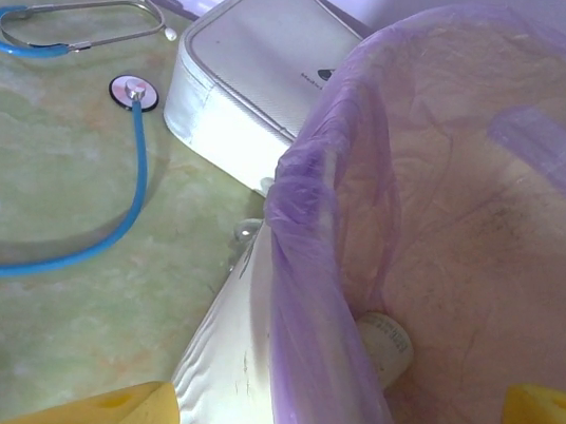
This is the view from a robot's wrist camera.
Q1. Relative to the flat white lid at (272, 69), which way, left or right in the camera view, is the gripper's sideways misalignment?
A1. Right.

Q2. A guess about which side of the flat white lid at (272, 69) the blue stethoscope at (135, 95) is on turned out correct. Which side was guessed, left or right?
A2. Left.

